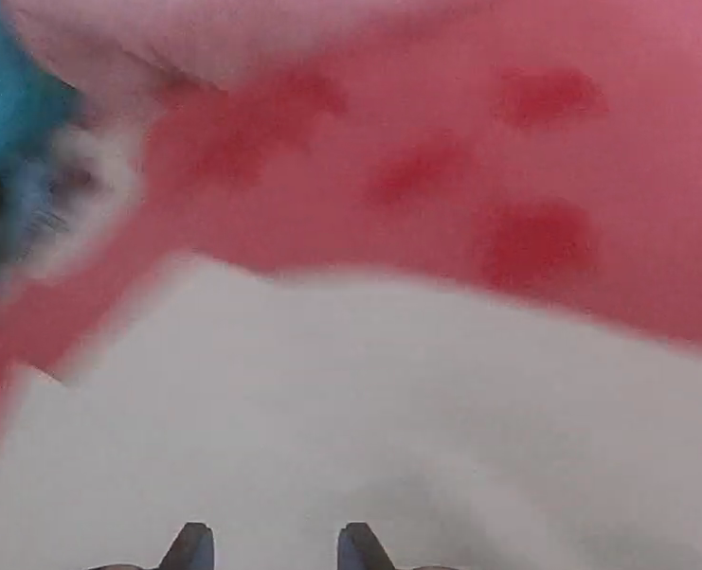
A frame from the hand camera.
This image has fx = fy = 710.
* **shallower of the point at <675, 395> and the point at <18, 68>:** The point at <675, 395>
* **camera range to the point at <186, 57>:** 426 millimeters
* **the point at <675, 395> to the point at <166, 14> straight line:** 360 millimeters
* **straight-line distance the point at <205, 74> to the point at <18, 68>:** 169 millimeters
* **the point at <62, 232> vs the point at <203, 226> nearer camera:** The point at <203, 226>
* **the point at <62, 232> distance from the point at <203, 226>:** 132 millimeters
